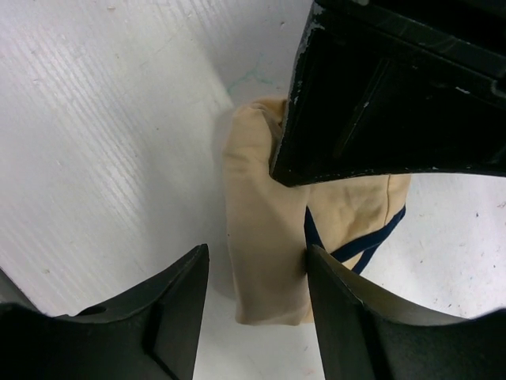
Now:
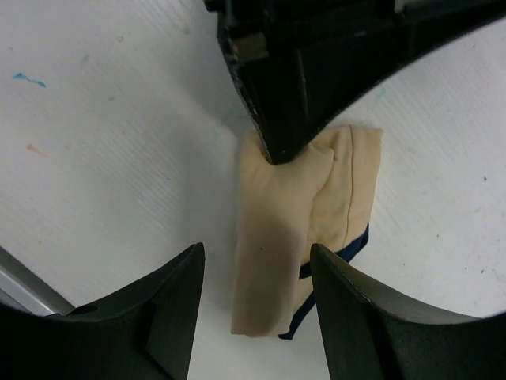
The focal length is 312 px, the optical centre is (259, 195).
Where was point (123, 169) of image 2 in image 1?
[104, 104]
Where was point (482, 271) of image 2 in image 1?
[450, 305]
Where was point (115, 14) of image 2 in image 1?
out of view
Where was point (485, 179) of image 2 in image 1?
[477, 215]
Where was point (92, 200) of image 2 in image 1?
[53, 132]
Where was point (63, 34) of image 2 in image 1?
out of view
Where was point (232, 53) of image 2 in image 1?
moved
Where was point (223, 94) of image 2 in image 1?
[248, 49]
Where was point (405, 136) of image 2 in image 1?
hidden
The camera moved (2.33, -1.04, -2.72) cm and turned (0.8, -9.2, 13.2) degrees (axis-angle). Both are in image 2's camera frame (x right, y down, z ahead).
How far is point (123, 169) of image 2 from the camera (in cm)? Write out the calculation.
Match in image 1: (104, 104)
Lens distortion: small
With the camera's turn undone = (104, 104) rotated by (-0.8, 9.2, -13.2) degrees = (148, 144)
Disparity in x = 148 − 123 = 25 px
Pixels from centre = 148 − 259 = -111 px
Depth = (focal length × move right − pixels from centre × move ahead) / disparity = (312 × 2.33 − (-111) × (-2.72)) / 25 = (726.96 − 301.92) / 25 = 425.04 / 25 = 17.0 cm
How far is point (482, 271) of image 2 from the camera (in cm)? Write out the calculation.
Match in image 1: (450, 305)
Lens distortion: small
With the camera's turn undone = (450, 305) rotated by (-0.8, 9.2, -13.2) degrees = (553, 265)
Disparity in x = 553 − 482 = 71 px
Pixels from centre = 553 − 259 = 294 px
Depth = (focal length × move right − pixels from centre × move ahead) / disparity = (312 × 2.33 − 294 × (-2.72)) / 71 = (726.96 − (-799.68)) / 71 = 1526.64 / 71 = 21.5 cm
